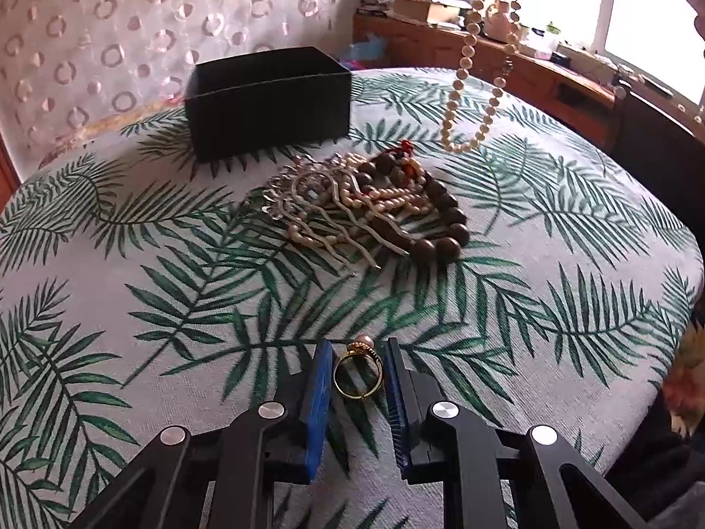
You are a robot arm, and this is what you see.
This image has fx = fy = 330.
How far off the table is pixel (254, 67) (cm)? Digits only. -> 4.3
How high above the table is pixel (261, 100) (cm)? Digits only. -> 4.4
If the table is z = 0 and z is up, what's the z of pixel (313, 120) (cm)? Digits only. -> 2.0
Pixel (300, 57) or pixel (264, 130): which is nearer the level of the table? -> pixel (264, 130)
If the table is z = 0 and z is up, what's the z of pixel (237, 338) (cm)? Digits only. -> 0.0
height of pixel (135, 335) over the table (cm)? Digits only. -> 0.0
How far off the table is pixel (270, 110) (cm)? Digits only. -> 3.4
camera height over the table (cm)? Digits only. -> 12.5
